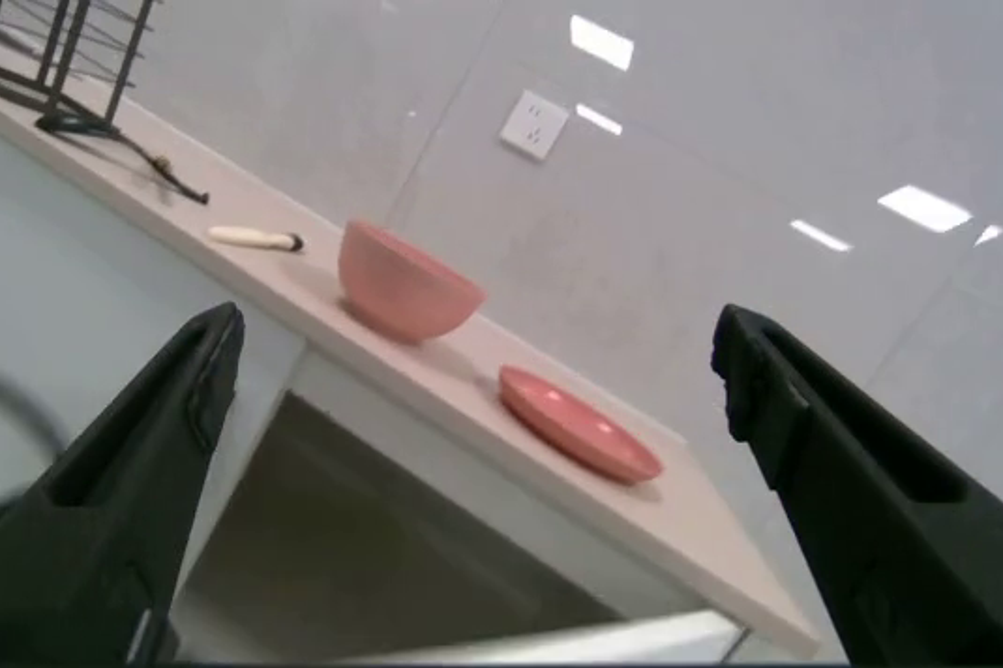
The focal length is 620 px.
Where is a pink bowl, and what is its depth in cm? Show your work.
Position in the image: (411, 297)
Endpoints: (339, 256), (458, 325)
Span in the image = √((458 - 339)² + (325 - 256)²) = 138 px
Physical span ≈ 11.9 cm
Distance from the camera = focal length · physical span / span in the image = 620 · 11.9 / 138 = 53.5 cm
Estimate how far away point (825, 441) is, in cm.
8.8
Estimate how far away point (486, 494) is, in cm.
44.6
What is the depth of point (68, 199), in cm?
53.5
